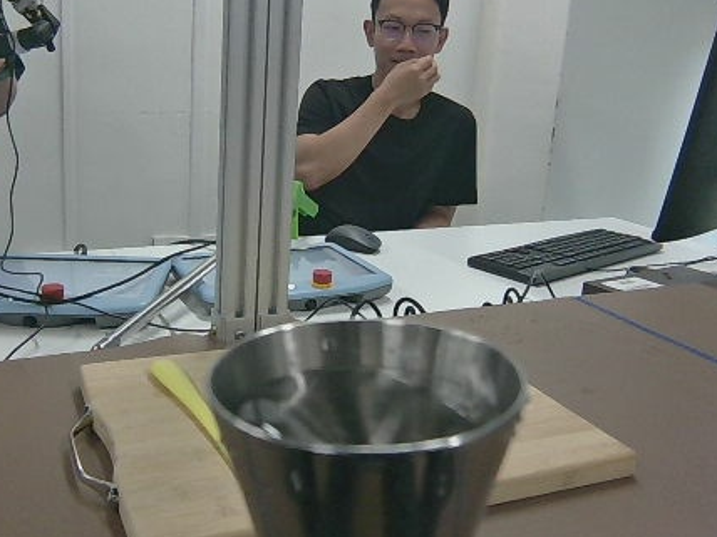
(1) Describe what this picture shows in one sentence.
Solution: A shiny metal cup stands in front of a wooden board with a yellow-green utensil on it, while a man in glasses and a black T-shirt sits behind a white desk with a keyboard and mouse.
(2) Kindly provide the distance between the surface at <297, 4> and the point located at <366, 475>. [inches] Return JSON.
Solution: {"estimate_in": 23.3}
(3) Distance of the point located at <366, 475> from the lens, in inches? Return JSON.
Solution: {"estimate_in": 3.9}
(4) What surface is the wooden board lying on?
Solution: A brown tabletop
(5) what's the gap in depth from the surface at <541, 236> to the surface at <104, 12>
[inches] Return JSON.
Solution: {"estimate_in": 27.6}
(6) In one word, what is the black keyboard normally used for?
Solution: Typing
